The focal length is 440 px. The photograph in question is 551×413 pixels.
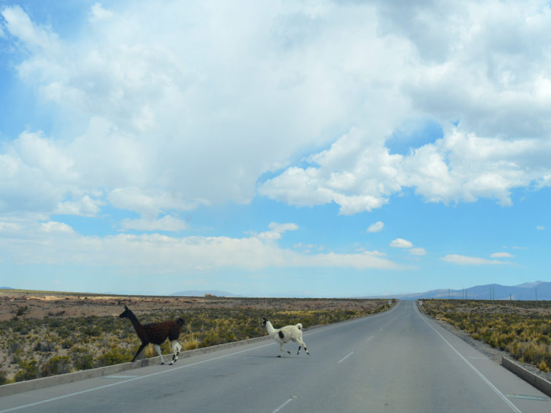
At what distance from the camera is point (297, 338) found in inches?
601

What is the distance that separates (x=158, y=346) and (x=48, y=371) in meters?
2.98

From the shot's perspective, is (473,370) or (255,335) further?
(255,335)

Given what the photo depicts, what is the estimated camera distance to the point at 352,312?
62376mm

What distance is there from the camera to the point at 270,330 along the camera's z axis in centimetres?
1543

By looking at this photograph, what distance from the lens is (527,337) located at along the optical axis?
25.5 meters

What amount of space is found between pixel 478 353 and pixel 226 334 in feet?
40.3

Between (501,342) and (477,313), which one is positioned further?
(477,313)

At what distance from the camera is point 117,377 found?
1134 centimetres

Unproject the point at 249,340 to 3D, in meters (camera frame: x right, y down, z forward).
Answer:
(-1.33, 6.71, 21.83)

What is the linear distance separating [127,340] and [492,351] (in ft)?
59.4

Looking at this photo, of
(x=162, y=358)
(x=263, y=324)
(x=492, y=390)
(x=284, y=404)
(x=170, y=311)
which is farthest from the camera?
(x=170, y=311)

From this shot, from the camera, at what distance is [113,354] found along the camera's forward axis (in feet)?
45.5

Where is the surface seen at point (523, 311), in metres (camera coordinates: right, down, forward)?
(40.50, 17.07, 72.40)

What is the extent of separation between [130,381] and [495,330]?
28159 mm

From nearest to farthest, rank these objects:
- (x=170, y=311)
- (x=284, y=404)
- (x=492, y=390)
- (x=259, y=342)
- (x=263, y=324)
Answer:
(x=284, y=404) → (x=492, y=390) → (x=263, y=324) → (x=259, y=342) → (x=170, y=311)

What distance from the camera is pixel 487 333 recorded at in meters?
29.3

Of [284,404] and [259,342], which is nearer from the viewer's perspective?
[284,404]

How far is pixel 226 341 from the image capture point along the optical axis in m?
20.8

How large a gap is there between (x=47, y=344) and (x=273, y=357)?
11.8 metres

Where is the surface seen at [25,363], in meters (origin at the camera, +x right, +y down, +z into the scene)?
(-7.27, 4.55, 12.53)

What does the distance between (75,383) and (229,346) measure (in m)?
9.62

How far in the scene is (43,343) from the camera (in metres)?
21.5
